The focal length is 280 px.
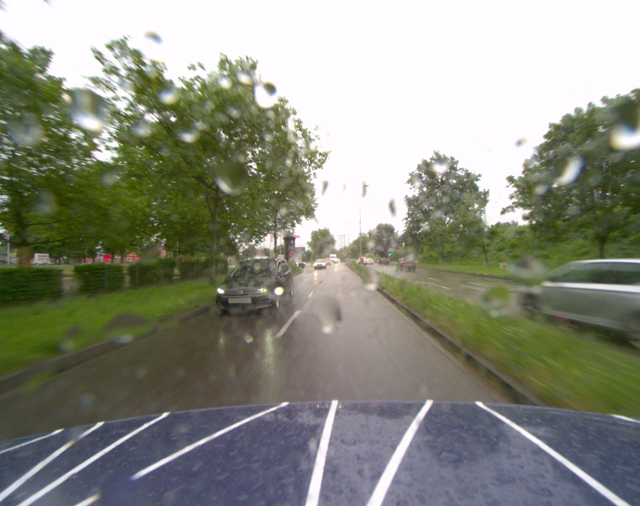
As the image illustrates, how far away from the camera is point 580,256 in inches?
960

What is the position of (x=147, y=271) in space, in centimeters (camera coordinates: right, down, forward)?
(-1206, 133, 2043)

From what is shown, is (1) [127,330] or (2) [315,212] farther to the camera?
(2) [315,212]

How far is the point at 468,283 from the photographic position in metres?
17.7

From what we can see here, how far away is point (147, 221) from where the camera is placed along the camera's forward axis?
78.3 ft

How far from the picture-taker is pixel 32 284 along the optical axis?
1311 centimetres

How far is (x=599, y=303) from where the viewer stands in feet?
15.0

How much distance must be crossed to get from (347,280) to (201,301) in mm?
12081

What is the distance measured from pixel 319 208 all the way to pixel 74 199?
19.0 m

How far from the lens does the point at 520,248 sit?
35.9 meters

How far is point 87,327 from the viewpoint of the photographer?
662 centimetres

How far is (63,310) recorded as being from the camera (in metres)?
9.30

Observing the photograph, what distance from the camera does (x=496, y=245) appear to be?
135 feet

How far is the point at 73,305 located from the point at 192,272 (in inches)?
644

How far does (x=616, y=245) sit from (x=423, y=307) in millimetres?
27759

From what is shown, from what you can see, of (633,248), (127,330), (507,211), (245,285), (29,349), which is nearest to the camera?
(29,349)

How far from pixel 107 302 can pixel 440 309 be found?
11686 millimetres

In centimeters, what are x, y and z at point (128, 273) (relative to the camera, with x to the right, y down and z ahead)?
(-1291, 141, 1982)

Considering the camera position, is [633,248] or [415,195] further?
[415,195]

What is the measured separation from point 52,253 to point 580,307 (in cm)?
9004

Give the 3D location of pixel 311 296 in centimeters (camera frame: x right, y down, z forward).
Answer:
(-34, 196, 1269)

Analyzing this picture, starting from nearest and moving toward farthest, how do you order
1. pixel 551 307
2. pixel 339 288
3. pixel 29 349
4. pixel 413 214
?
pixel 29 349, pixel 551 307, pixel 339 288, pixel 413 214

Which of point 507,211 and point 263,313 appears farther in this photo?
point 507,211
